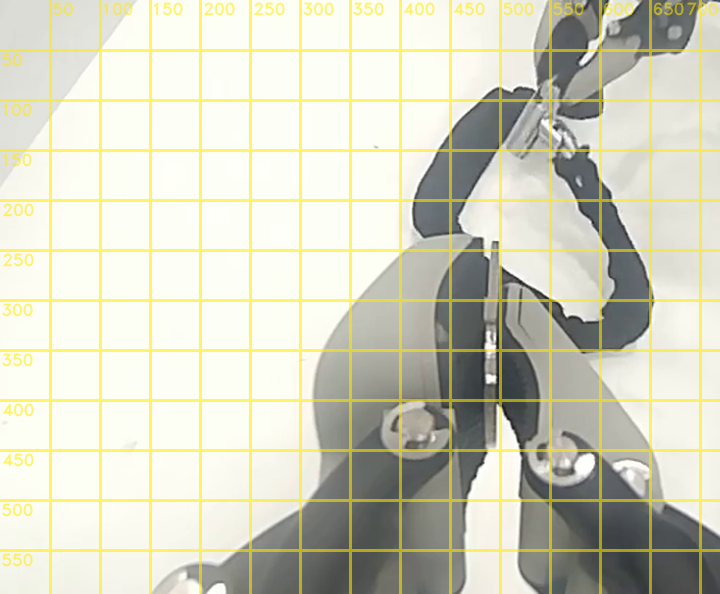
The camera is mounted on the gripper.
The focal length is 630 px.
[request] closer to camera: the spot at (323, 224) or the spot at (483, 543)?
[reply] spot at (483, 543)
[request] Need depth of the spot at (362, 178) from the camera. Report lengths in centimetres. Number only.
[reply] 46.8
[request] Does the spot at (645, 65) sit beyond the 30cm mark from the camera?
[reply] yes
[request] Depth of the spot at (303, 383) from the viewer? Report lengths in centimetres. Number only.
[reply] 39.8
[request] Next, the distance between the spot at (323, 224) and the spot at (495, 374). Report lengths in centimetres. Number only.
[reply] 34.8
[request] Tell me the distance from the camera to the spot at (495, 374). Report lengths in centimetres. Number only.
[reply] 11.4
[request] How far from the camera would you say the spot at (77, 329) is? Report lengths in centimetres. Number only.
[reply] 43.9
